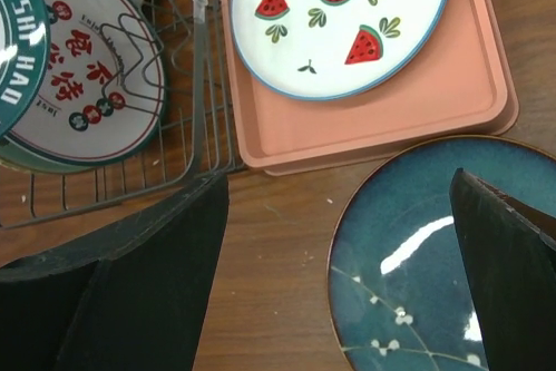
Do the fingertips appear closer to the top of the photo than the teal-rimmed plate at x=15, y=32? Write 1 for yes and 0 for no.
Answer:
0
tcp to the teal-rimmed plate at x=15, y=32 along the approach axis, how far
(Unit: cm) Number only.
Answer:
15.6
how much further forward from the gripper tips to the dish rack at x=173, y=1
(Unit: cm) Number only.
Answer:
34.3
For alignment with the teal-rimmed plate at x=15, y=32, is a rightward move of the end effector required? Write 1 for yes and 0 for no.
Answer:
0
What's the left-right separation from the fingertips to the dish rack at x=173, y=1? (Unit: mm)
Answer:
190 to the left
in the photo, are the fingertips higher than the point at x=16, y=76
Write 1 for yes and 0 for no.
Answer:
0
